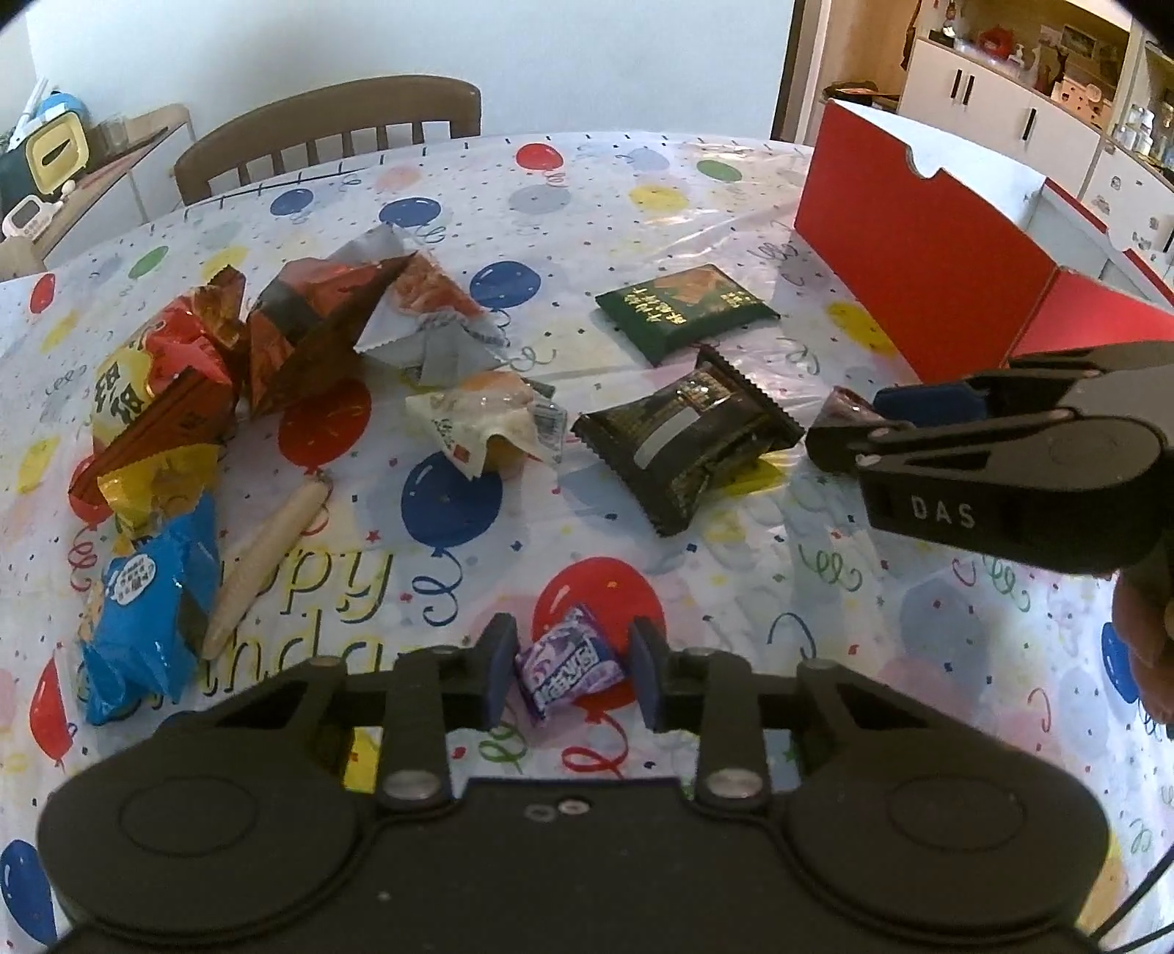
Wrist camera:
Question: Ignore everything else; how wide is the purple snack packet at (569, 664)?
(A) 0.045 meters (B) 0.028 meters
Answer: (B)

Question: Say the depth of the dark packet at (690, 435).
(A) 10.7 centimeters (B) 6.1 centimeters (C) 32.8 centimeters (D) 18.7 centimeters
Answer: (D)

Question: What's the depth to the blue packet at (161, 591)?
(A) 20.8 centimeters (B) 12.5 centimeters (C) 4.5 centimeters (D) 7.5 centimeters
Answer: (B)

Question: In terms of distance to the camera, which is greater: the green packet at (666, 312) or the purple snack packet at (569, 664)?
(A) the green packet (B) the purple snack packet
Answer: (A)

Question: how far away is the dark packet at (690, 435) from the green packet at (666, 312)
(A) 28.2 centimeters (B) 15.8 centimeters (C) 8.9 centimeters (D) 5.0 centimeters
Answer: (C)

